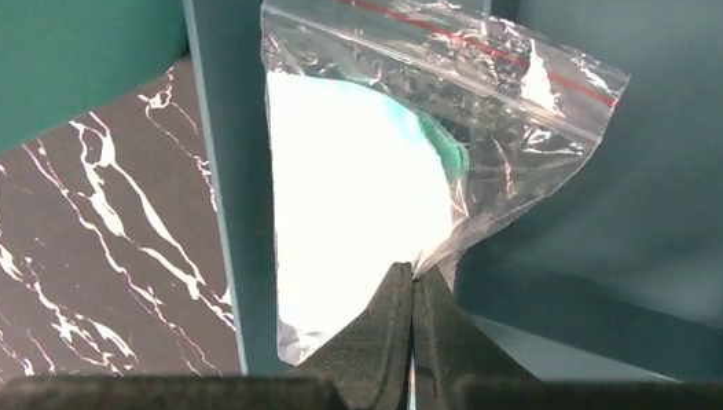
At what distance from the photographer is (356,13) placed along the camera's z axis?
0.14 meters

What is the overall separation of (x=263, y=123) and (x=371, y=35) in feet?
0.20

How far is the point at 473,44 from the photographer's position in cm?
13.4

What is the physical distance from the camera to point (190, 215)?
0.797 ft

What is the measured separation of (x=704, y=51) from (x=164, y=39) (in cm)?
14.5

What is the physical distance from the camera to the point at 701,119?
0.435ft

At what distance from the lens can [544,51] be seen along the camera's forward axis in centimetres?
13.2

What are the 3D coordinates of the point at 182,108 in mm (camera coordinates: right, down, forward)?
(-62, -34, 215)

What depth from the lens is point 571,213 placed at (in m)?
0.16

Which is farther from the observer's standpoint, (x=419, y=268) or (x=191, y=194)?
(x=191, y=194)

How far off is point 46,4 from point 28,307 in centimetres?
27.1

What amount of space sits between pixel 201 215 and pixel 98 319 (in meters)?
0.12

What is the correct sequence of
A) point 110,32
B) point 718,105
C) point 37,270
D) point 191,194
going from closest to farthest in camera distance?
point 718,105 → point 110,32 → point 191,194 → point 37,270

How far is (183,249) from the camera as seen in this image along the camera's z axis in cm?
25.6

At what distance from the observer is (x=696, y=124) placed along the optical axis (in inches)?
5.27

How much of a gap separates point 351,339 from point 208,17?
100 mm

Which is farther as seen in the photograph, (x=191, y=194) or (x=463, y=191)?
(x=191, y=194)

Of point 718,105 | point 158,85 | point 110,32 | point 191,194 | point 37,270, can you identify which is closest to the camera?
point 718,105

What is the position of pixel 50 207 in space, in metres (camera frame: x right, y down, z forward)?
(-0.142, 0.001, 0.287)

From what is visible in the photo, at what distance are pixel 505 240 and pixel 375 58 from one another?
7.1 cm

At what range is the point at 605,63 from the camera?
0.447ft

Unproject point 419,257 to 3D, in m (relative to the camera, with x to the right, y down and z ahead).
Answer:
(0.014, 0.013, 0.141)

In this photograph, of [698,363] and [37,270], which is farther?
[37,270]
